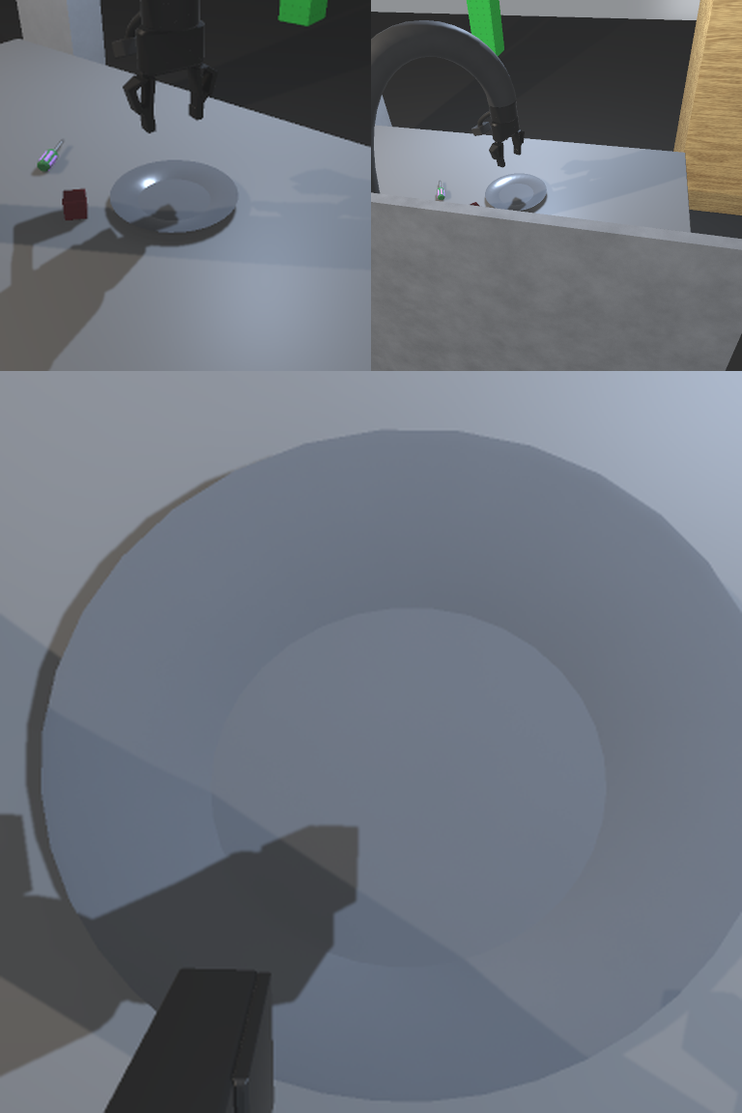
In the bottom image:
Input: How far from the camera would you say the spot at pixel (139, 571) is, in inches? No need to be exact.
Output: 7 in
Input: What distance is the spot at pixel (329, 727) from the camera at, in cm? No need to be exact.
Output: 20 cm
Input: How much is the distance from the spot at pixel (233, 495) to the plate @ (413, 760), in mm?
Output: 81 mm
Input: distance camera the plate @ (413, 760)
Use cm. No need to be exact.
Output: 21 cm
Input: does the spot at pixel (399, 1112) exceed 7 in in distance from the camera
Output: Yes
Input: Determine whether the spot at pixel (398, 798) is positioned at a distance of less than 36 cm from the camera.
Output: Yes
